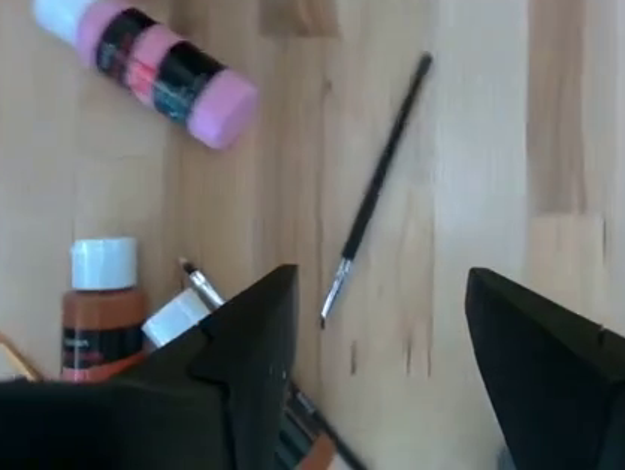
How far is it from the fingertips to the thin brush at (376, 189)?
It's 127 millimetres.
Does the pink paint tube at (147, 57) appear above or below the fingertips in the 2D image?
In the 2D image, the pink paint tube at (147, 57) is above the fingertips.
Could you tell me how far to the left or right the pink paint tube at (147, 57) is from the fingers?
Roughly 91 millimetres to the left for the pink paint tube at (147, 57).
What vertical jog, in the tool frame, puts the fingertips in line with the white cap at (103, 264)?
The TCP, moving up or down in the end effector's frame to center on the white cap at (103, 264), needs to go 41 millimetres down.
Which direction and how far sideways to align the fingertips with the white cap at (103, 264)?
Around 110 millimetres to the left.
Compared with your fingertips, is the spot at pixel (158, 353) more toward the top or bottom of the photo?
The spot at pixel (158, 353) is closer to the bottom edge than the fingertips.
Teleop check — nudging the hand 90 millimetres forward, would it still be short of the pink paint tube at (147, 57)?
Yes.
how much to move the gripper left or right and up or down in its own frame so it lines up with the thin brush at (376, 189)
The in-plane displacement from the gripper axis to the thin brush at (376, 189) amounts to 7 millimetres to the right and 20 millimetres down.
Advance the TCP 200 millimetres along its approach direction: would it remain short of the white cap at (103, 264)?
No.
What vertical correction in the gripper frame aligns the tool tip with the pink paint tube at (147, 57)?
For the arm to point straight at the pink paint tube at (147, 57), its up/down shift in the tool frame is 41 millimetres up.
